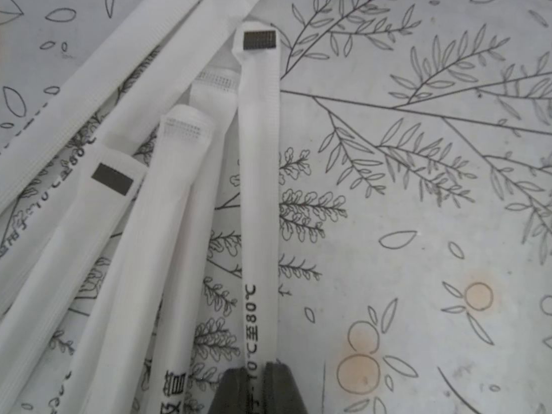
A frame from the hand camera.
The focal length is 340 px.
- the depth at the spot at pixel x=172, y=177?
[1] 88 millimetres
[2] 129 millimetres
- 1
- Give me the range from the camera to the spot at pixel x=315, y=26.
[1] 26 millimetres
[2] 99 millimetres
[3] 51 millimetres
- 2
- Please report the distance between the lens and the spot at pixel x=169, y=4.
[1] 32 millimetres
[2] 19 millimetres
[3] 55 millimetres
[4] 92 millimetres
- 4
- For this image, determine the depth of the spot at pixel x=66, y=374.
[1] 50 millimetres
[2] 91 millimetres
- 2
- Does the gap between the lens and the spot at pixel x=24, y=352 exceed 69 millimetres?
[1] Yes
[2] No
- 1
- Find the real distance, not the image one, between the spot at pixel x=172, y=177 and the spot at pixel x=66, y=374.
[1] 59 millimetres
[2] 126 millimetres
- 1
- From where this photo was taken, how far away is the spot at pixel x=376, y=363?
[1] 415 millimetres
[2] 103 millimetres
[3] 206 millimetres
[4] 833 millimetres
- 2
